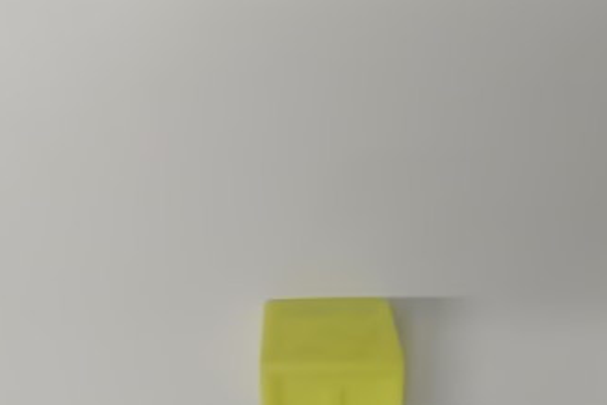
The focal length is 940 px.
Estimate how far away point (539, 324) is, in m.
0.401
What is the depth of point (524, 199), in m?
0.386
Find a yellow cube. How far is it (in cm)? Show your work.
Position in the image: (329, 350)
Endpoints: (262, 392), (401, 392)
Size in pixels = 401 - 262 = 139 px
Real size ~ 5.2 cm
Distance from the camera = focal length * real size / size in pixels = 940 * 5.2 / 139 = 35.2 cm
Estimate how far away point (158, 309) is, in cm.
40.4
